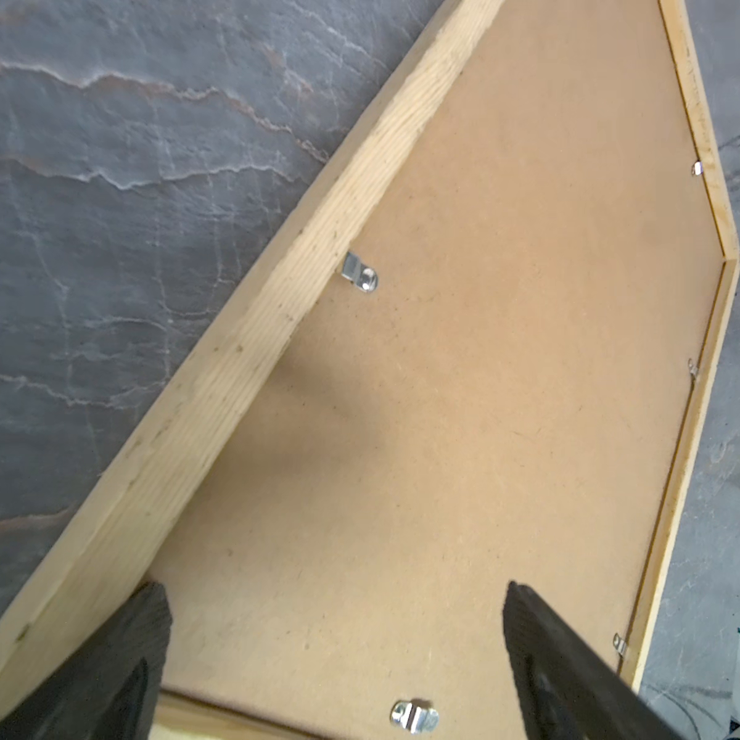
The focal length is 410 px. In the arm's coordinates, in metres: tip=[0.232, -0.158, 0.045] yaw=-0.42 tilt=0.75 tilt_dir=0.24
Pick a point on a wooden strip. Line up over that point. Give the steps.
Wooden strip: pixel (236, 368)
Spot straight below the gripper: (260, 546)
Offset right in the picture ≈ -0.009 m
Offset up in the picture ≈ 0.049 m
Picture right, in the arm's axes = (cos(yaw), sin(yaw)) = (cos(-0.42), sin(-0.42)) = (0.913, -0.408)
Picture up, in the arm's axes = (-sin(yaw), cos(yaw)) = (0.408, 0.913)
Move = offset right × picture right + offset up × picture up = -0.009 × (0.913, -0.408) + 0.049 × (0.408, 0.913) = (0.012, 0.048) m
Target = tip + move = (0.232, -0.158) + (0.012, 0.048) = (0.244, -0.110) m
Distance to move = √(0.012² + 0.048²) = 0.049 m
Already lined up (within 0.02 m)? 0.049 ≥ 0.02, so no
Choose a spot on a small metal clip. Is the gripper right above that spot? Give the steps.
Small metal clip: pixel (359, 273)
Spot straight below the gripper: (260, 546)
Offset right in the picture ≈ 0.035 m
Offset up in the picture ≈ 0.077 m
Picture right, in the arm's axes = (cos(yaw), sin(yaw)) = (cos(-0.42), sin(-0.42)) = (0.913, -0.408)
Picture up, in the arm's axes = (-sin(yaw), cos(yaw)) = (0.408, 0.913)
Move = offset right × picture right + offset up × picture up = 0.035 × (0.913, -0.408) + 0.077 × (0.408, 0.913) = (0.063, 0.056) m
Target = tip + move = (0.232, -0.158) + (0.063, 0.056) = (0.295, -0.102) m
Distance to move = √(0.063² + 0.056²) = 0.084 m
Lined up (within 0.02 m)? 0.084 ≥ 0.02, so no
